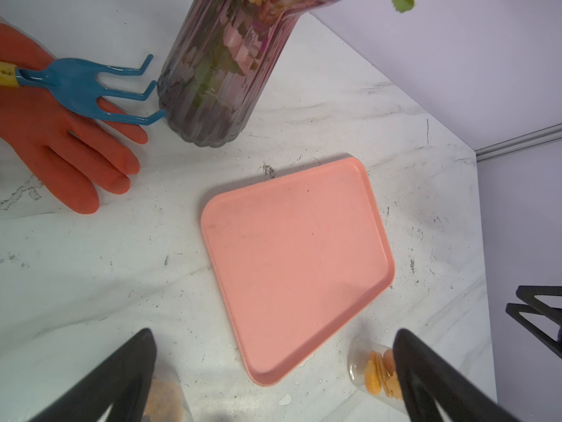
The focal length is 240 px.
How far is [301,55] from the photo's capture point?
405 mm

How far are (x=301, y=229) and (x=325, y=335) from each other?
14.3 centimetres

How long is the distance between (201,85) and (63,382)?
0.865 feet

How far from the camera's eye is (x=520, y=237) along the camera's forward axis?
66.2cm

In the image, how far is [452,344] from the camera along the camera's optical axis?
0.521 meters

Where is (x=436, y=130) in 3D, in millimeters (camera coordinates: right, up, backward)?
(416, 202, -635)

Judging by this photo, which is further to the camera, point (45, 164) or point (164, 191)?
point (164, 191)

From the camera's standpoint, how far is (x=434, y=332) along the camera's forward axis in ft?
1.609

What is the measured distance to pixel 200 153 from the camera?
0.287 metres

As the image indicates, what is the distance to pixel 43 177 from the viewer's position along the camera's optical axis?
198mm

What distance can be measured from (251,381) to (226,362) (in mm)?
41

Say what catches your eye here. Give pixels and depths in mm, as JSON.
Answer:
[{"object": "orange glove", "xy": [36, 138], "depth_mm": 196}, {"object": "blue hand rake", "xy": [80, 83], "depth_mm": 221}]

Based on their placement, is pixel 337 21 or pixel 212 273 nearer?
pixel 212 273

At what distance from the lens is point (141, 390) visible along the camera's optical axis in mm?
83

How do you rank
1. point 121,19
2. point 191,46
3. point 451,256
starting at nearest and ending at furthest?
point 191,46 → point 121,19 → point 451,256

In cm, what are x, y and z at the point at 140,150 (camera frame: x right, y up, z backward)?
(-15.3, 6.1, -25.4)

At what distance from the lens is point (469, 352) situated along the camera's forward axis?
1.816ft

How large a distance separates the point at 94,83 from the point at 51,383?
254 millimetres
